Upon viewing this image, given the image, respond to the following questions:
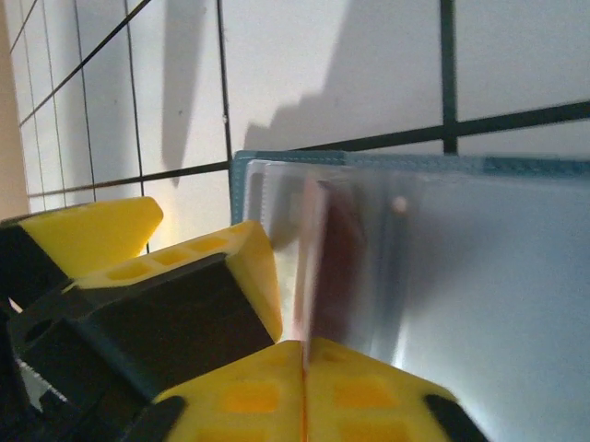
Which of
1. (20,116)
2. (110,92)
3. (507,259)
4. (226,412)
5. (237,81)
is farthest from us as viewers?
(20,116)

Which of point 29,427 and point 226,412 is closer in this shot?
point 226,412

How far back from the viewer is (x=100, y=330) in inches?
2.95

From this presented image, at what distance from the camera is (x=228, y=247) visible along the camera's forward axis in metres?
0.104

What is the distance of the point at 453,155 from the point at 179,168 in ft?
0.488

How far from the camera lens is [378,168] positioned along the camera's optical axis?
0.364 ft

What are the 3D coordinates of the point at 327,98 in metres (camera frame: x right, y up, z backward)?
(0.011, 0.043, -0.123)

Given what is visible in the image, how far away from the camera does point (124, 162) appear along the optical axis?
254 mm

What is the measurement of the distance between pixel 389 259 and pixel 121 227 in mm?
145

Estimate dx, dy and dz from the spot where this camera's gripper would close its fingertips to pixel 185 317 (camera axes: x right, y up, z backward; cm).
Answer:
(-2.8, 1.2, 0.6)

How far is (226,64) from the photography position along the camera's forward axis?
0.160 m

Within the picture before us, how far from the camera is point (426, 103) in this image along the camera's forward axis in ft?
0.325

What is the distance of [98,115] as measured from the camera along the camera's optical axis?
0.928 feet

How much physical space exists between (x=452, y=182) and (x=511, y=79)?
0.027m

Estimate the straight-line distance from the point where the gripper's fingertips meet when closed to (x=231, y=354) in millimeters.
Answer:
19

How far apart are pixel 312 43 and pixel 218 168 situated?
0.074 meters

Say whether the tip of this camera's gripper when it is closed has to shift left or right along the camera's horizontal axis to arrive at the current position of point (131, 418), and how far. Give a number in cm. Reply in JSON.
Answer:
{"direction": "left", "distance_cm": 4.0}

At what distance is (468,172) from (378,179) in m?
0.026

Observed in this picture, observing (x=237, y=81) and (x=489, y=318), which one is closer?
(x=489, y=318)

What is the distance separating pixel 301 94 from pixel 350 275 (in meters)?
0.067

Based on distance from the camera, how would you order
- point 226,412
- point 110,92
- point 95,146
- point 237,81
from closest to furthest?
point 226,412 → point 237,81 → point 110,92 → point 95,146

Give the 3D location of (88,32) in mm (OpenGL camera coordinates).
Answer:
(-161, 150, -280)

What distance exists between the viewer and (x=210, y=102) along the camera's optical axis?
0.172m

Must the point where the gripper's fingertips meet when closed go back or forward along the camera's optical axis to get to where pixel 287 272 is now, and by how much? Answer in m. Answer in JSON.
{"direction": "forward", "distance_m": 0.050}

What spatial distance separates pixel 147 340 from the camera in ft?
0.267

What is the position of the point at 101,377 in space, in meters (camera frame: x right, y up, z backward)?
(-0.042, -0.033, -0.079)

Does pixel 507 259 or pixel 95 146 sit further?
pixel 95 146
